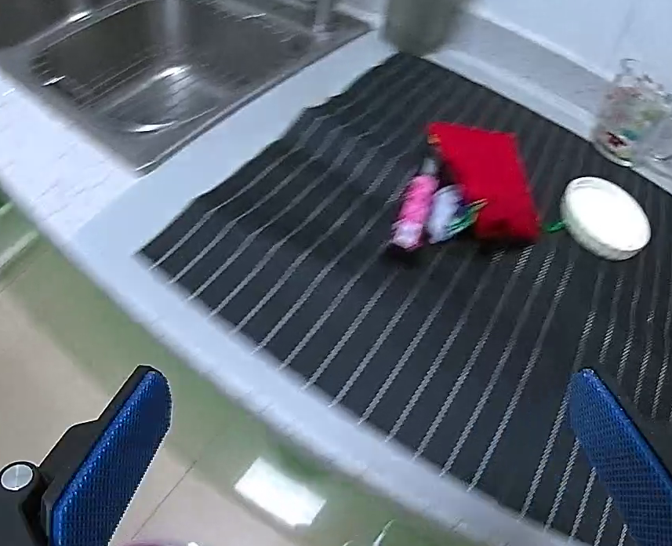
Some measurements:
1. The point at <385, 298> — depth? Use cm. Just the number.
34.4
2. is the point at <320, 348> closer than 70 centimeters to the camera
yes
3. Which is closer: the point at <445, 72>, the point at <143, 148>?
point at <143, 148>
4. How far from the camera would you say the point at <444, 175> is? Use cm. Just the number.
39.0
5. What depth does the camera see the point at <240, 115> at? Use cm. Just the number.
44.8
